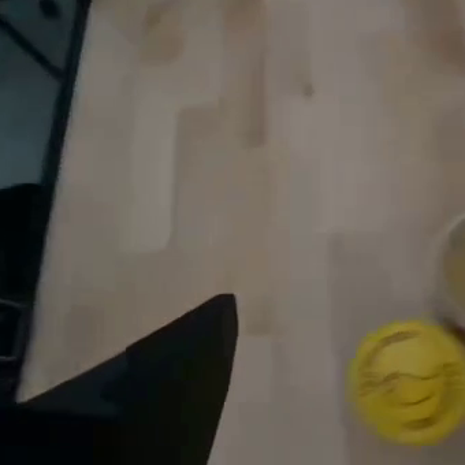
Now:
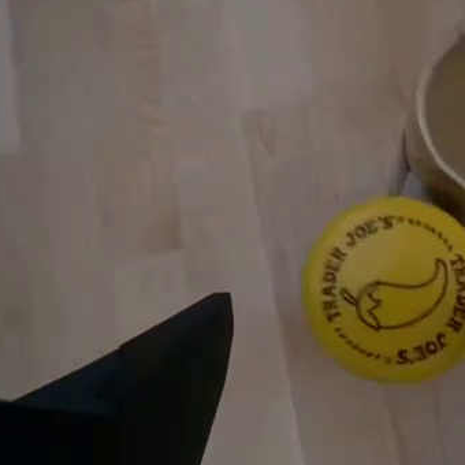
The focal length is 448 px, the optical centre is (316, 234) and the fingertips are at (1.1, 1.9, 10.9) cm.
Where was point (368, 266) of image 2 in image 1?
[392, 362]
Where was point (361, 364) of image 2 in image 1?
[383, 426]
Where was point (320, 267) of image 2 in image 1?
[361, 359]
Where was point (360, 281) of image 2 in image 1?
[386, 370]
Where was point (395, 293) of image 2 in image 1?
[410, 381]
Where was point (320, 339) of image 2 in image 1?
[358, 408]
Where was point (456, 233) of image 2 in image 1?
[453, 347]
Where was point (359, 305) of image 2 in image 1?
[384, 386]
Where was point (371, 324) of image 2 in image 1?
[391, 400]
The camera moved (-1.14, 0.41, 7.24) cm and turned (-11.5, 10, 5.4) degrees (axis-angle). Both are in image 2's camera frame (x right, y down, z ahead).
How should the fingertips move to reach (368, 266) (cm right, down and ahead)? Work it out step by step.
Match in image 1: (392, 362)
Lens distortion: small
Without the rotation = (392, 362) rotated by (11.5, -10, -5.4) degrees = (319, 264)
Shift in x = 319 - 368 = -49 px
Pixels from centre = 319 - 316 = 3 px
Depth = (focal length * move right - pixels from centre * move ahead) / shift = (448 * (-1.14) - 3 * 7.24) / (-49) = (-510.72 - 21.72) / (-49) = -532.44 / (-49) = 10.9 cm
Right of the camera = (x - centre x) * depth / focal length = (368 - 316) * 10.9 / 448 = 1.3 cm
Down from the camera = (y - centre y) * depth / focal length = (266 - 234) * 10.9 / 448 = 0.8 cm
Offset = (right, down, depth) - fingertips = (1.3, 0.8, 10.9) - (1.1, 1.9, 10.9) = (0.2, -1.1, 0.0) cm
Is that point where the fingertips would close? maybe
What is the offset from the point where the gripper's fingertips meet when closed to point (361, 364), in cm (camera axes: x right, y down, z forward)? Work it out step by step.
Match in image 1: (383, 426)
Lens distortion: small
Without the rotation = (383, 426) rotated by (11.5, -10, -5.4) degrees = (315, 322)
Shift in x = 315 - 361 = -46 px
Pixels from centre = 315 - 316 = -1 px
Depth = (focal length * move right - pixels from centre * move ahead) / shift = (448 * (-1.14) - (-1) * 7.24) / (-46) = (-510.72 - (-7.24)) / (-46) = -503.48 / (-46) = 10.9 cm
Right of the camera = (x - centre x) * depth / focal length = (361 - 316) * 10.9 / 448 = 1.1 cm
Down from the camera = (y - centre y) * depth / focal length = (364 - 234) * 10.9 / 448 = 3.2 cm
Offset = (right, down, depth) - fingertips = (1.1, 3.2, 10.9) - (1.1, 1.9, 10.9) = (0.0, 1.3, 0.0) cm
Is that point where the fingertips would close? maybe
